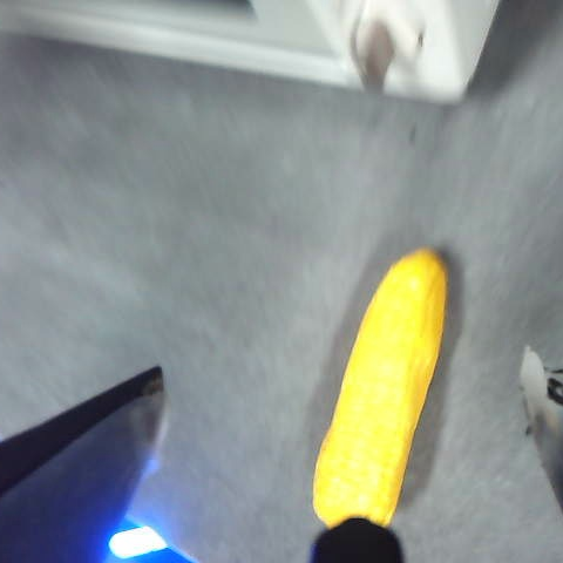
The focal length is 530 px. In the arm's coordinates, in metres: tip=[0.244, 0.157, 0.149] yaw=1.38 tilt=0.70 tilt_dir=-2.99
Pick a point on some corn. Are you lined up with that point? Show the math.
Corn: at (387, 388)
Going straight down, the gripper lands at: (415, 404)
Error right in the picture ≈ -0.012 m
Error up in the picture ≈ 0.007 m
Picture right, in the arm's axes = (cos(yaw), sin(yaw)) = (cos(1.38), sin(1.38)) = (0.190, 0.982)
Picture up, in the arm's axes = (-sin(yaw), cos(yaw)) = (-0.982, 0.190)
Move = error right · picture right + error up · picture up = -0.012 · (0.190, 0.982) + 0.007 · (-0.982, 0.190) = (-0.009, -0.010) m
Target = tip + move = (0.244, 0.157) + (-0.009, -0.010) = (0.235, 0.147) m
Length of the move = √((-0.009)² + (-0.010)²) = 0.013 m
Lined up (within 0.02 m)? 0.013 < 0.02, so yes
